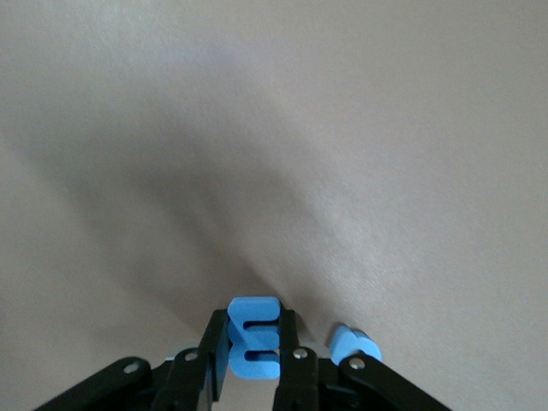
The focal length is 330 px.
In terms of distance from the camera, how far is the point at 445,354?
16.0 centimetres

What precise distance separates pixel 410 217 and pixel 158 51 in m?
0.14

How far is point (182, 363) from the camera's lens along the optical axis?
112 mm

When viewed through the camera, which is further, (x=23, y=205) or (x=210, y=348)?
(x=23, y=205)

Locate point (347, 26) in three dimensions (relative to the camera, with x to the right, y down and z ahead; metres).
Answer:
(0.033, -0.084, 0.153)

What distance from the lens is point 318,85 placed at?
0.15 m

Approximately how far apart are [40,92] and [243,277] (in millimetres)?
124

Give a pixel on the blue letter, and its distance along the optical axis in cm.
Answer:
(254,336), 14.7 cm

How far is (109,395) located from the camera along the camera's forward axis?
9.6cm

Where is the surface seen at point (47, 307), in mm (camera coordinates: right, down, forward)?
(-105, 46, 151)

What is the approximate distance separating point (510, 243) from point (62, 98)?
221 millimetres

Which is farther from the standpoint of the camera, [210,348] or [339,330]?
[339,330]

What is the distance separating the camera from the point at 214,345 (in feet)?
0.42

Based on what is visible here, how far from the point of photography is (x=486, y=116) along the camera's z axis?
157 mm

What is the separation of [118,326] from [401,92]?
6.73 inches

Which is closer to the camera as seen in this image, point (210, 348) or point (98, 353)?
point (210, 348)

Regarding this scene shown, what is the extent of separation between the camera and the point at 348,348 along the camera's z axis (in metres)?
0.15

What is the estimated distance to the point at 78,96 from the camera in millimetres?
148
